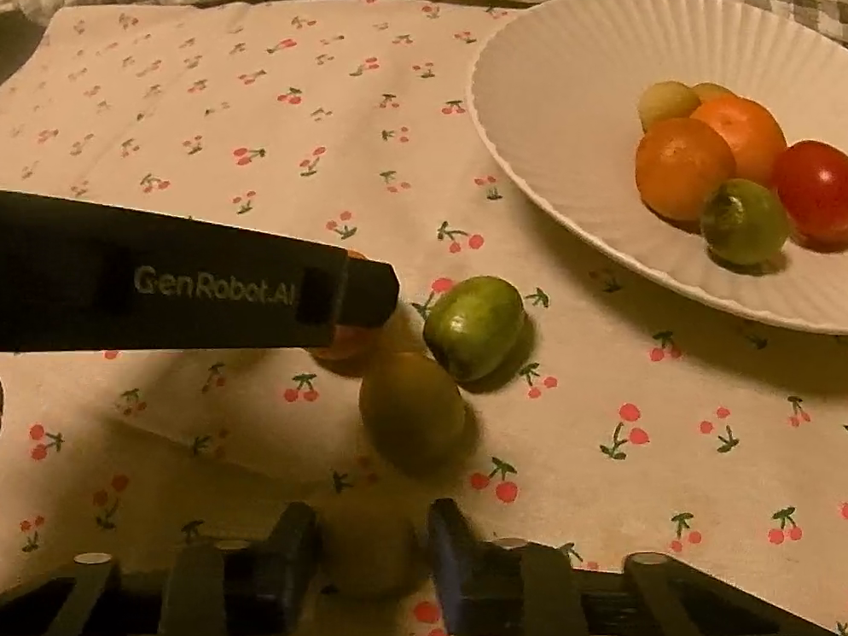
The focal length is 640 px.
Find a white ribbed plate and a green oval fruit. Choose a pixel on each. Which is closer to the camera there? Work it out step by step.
White ribbed plate: at (557, 84), depth ≈ 23.7 cm
Green oval fruit: at (410, 404), depth ≈ 16.8 cm
Depths: 16.8 < 23.7
Closer to the camera: green oval fruit
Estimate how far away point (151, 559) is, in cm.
17.5
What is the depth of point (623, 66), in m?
0.248
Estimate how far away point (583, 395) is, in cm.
18.4
